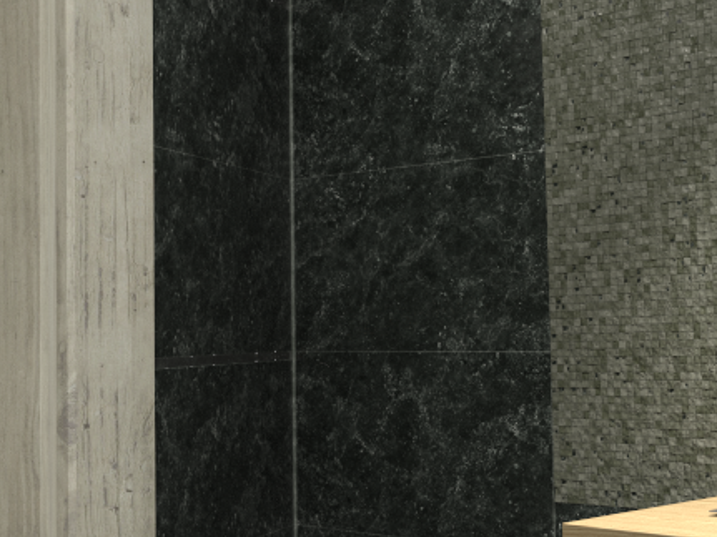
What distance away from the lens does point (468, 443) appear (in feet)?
13.5

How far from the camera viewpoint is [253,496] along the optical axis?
14.2 ft

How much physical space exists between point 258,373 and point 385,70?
99 cm

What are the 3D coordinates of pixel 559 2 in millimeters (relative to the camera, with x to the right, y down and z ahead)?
(546, -720, 3913)

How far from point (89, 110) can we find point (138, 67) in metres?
0.12

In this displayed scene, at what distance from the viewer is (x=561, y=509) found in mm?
3878

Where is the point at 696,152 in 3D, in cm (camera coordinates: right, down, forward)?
(84, -29, 359)

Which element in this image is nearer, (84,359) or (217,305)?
(84,359)

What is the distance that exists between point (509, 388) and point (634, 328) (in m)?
0.45

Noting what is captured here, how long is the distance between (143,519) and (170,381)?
2.47 metres

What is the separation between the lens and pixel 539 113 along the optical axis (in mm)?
3955

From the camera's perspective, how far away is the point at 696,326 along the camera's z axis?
358 centimetres

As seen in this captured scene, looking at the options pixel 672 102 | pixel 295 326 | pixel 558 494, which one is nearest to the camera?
pixel 672 102

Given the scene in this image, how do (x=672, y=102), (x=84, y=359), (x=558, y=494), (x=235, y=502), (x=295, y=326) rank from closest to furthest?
(x=84, y=359)
(x=672, y=102)
(x=558, y=494)
(x=235, y=502)
(x=295, y=326)

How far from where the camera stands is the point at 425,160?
4261 millimetres

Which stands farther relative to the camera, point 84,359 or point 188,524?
point 188,524

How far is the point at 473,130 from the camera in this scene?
4.13 meters

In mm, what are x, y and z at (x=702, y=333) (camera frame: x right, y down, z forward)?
(853, 161, 3572)

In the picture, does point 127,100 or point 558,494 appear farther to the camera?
point 558,494

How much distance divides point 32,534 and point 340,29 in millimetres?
3414

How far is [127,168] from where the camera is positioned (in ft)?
4.40

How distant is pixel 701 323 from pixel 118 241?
2491 millimetres

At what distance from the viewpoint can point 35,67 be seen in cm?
128
